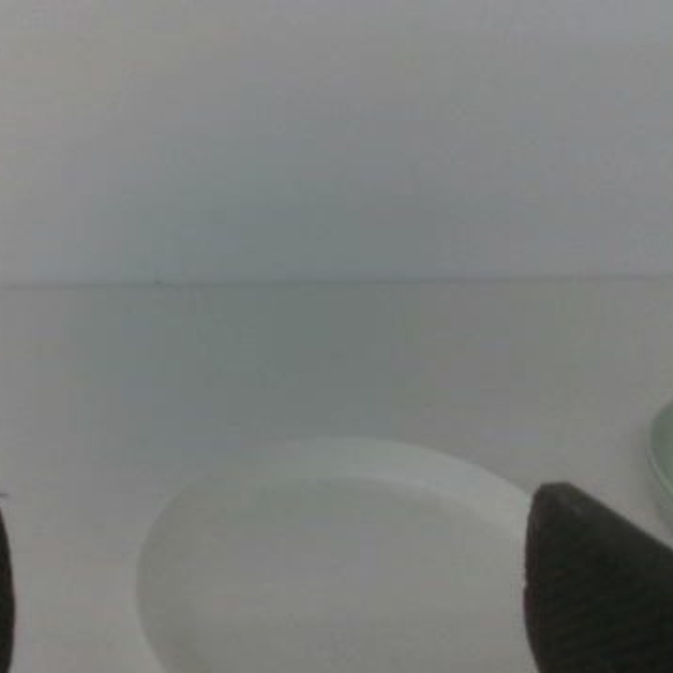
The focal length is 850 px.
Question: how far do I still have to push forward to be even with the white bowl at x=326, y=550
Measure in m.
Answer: 0.224 m.

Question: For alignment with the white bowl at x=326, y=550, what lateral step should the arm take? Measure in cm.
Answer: 3.5 cm right.

